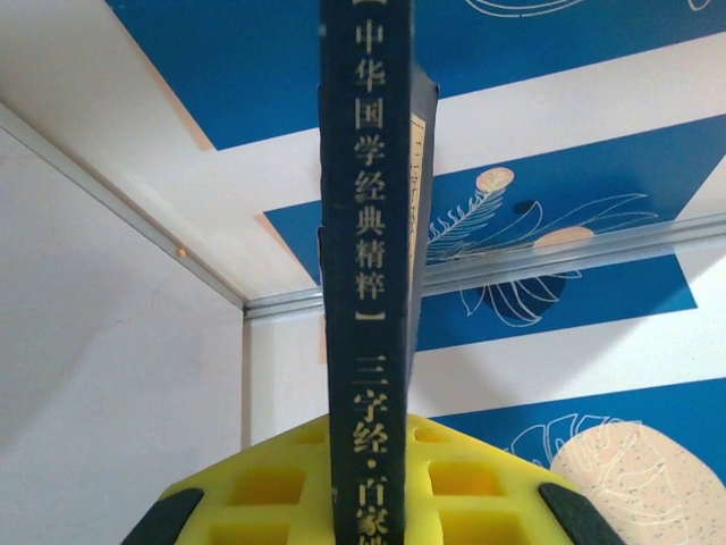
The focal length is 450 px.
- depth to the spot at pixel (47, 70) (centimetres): 37
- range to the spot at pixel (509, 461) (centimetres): 7
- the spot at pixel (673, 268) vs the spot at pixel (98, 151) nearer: spot at pixel (98, 151)
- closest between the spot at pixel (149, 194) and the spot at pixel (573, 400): spot at pixel (149, 194)
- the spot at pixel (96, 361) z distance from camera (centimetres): 43
